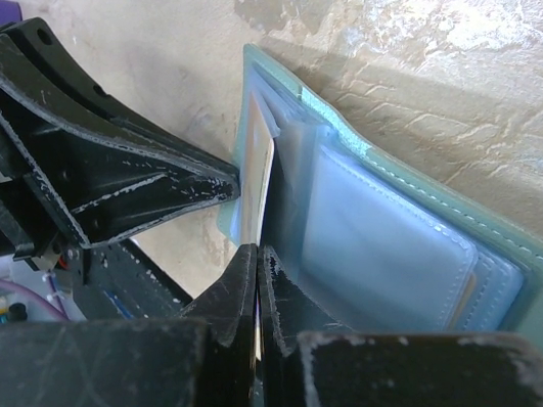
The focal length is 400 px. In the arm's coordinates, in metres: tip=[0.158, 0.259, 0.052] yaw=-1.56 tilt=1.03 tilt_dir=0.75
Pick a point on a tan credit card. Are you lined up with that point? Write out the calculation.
Tan credit card: pixel (259, 144)
Going straight down, the gripper lands at: (312, 240)
Gap right in the image ≈ -0.021 m
Gap up in the image ≈ 0.039 m
Image right, in the arm's axes = (cos(yaw), sin(yaw)) = (cos(-1.56), sin(-1.56)) = (0.011, -1.000)
Image up, in the arm's axes = (-sin(yaw), cos(yaw)) = (1.000, 0.011)
Move = gap right * image right + gap up * image up = -0.021 * (0.011, -1.000) + 0.039 * (1.000, 0.011) = (0.039, 0.021) m
New position = tip + move = (0.158, 0.259) + (0.039, 0.021) = (0.197, 0.280) m
Length of the move = sqrt(0.039^2 + 0.021^2) = 0.044 m
Lined up (within 0.02 m)? 0.044 >= 0.02, so no
